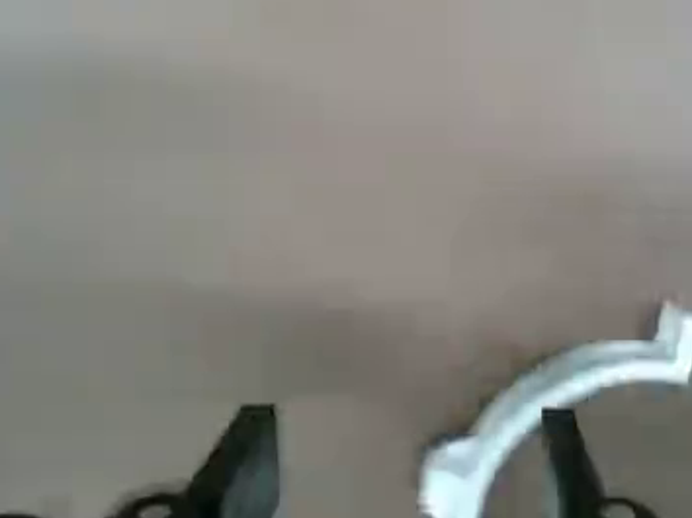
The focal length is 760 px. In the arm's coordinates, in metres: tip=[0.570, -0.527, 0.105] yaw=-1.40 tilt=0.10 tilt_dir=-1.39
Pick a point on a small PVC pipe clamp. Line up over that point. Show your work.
Small PVC pipe clamp: at (458, 468)
Spot straight below the gripper: (400, 300)
Offset right in the image ≈ 0.017 m
Offset up in the image ≈ -0.052 m
Image right, in the arm's axes = (cos(yaw), sin(yaw)) = (cos(-1.40), sin(-1.40)) = (0.170, -0.985)
Image up, in the arm's axes = (-sin(yaw), cos(yaw)) = (0.985, 0.170)
Move = offset right × image right + offset up × image up = 0.017 × (0.170, -0.985) + (-0.052) × (0.985, 0.170) = (-0.048, -0.026) m
Target = tip + move = (0.570, -0.527) + (-0.048, -0.026) = (0.522, -0.553) m
Distance to move = √((-0.048)² + (-0.026)²) = 0.055 m
Lined up already (within 0.02 m)? 0.055 ≥ 0.02, so no
